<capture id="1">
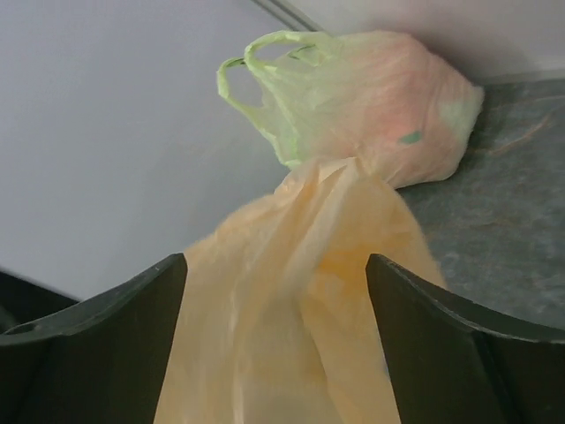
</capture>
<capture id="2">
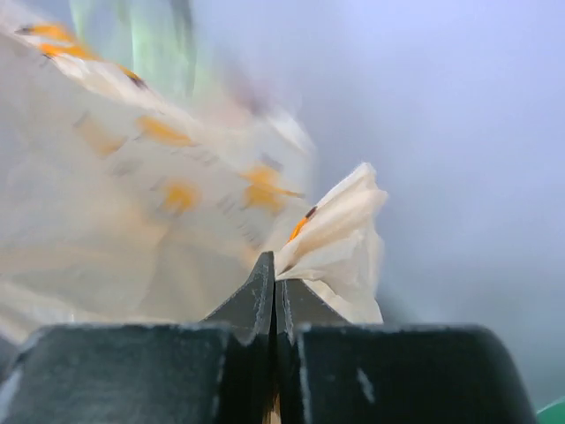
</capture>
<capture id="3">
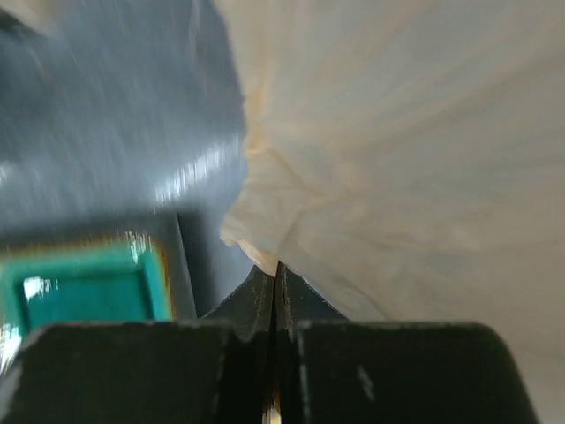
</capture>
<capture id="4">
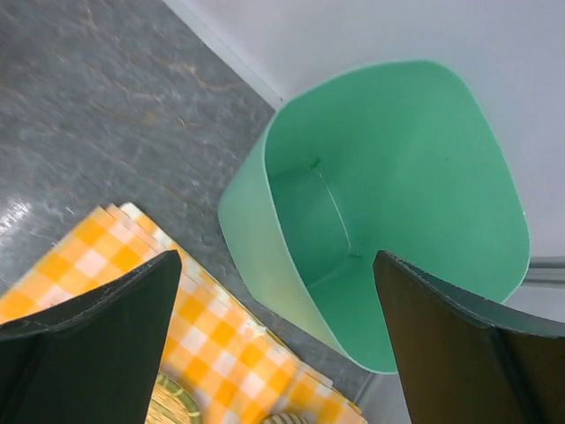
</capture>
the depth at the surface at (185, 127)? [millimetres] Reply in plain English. The depth is 465 millimetres.
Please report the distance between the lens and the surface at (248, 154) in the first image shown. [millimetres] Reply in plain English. About 757 millimetres.
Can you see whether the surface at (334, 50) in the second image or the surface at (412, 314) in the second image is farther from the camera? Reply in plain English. Probably the surface at (412, 314) in the second image.
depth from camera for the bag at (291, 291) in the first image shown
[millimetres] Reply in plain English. Roughly 173 millimetres from the viewpoint.
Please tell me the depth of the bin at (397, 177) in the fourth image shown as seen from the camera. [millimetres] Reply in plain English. 381 millimetres or so.
